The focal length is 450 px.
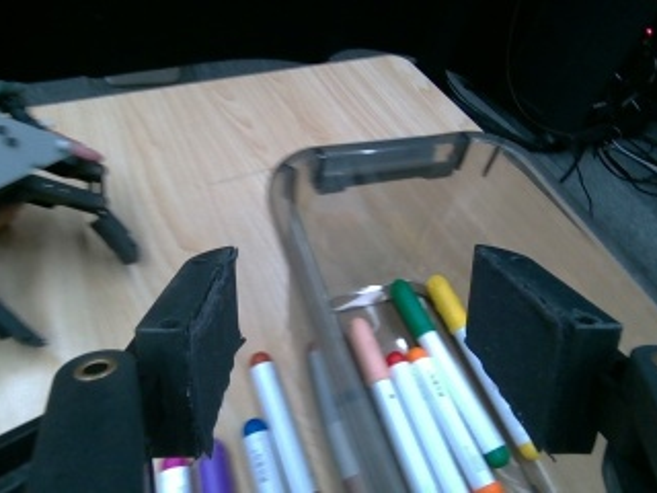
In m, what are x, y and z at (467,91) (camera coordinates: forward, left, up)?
(1.619, -0.497, 0.558)

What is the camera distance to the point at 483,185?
288 millimetres

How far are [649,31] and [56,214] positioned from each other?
1826mm

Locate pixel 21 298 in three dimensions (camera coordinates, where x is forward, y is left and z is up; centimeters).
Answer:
(29.6, 20.9, -3.6)

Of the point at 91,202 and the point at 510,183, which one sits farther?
the point at 91,202

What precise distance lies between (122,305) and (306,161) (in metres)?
0.172

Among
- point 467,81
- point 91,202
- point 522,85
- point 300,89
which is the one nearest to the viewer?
point 91,202

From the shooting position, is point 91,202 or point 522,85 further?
point 522,85

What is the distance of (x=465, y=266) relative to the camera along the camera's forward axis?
0.332m

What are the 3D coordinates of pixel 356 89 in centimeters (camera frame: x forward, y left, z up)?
(51.7, -3.2, 18.1)

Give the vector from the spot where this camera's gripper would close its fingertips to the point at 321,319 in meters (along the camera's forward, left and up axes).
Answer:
(0.064, 0.008, -0.022)

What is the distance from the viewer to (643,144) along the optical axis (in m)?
1.749

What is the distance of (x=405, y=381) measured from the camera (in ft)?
0.924

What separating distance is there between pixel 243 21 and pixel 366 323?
3.777 feet

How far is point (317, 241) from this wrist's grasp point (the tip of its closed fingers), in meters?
0.175

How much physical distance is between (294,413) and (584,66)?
1.515 m

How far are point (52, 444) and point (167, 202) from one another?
339 mm

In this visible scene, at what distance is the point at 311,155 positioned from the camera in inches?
9.38

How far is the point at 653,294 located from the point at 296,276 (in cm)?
17.6

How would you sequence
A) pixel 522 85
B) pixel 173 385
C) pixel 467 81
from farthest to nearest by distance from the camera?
pixel 467 81 > pixel 522 85 > pixel 173 385

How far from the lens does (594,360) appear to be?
0.228 feet

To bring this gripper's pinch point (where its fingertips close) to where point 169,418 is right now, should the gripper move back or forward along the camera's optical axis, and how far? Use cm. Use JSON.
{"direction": "back", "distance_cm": 4.4}

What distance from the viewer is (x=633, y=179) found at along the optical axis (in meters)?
1.613

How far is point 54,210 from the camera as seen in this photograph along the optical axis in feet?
1.131

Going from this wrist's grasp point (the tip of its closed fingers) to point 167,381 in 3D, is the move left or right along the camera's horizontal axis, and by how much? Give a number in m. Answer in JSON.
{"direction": "left", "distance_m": 0.030}

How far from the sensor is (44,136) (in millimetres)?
229

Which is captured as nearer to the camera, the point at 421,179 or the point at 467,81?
the point at 421,179
